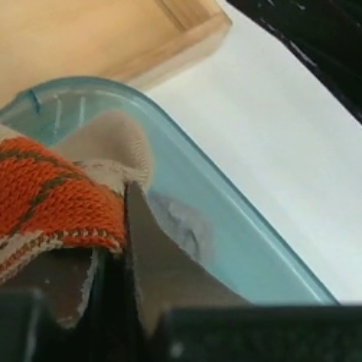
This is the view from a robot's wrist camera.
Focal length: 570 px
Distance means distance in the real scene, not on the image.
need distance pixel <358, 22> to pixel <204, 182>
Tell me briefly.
approx 0.260 meters
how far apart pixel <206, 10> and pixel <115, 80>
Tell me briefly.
Approximately 0.124 meters.
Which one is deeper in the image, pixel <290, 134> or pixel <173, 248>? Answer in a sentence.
That's pixel <290, 134>.
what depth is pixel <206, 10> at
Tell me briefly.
Looks like 0.528 meters.
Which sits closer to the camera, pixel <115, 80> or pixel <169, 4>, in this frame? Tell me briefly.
Should be pixel <115, 80>.
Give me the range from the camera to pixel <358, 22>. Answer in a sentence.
It's roughly 0.176 meters from the lens.
